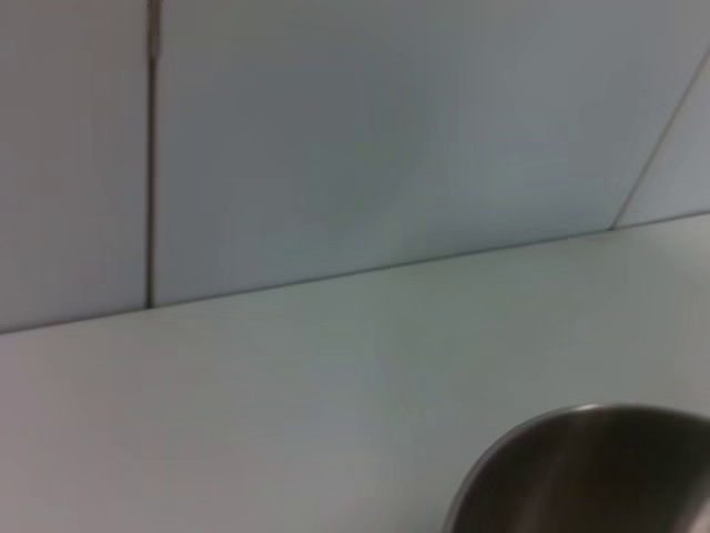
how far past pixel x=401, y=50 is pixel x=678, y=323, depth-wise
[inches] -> 6.0 inches.
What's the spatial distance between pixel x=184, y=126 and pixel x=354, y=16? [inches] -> 4.2 inches.
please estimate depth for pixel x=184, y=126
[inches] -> 13.9 inches.
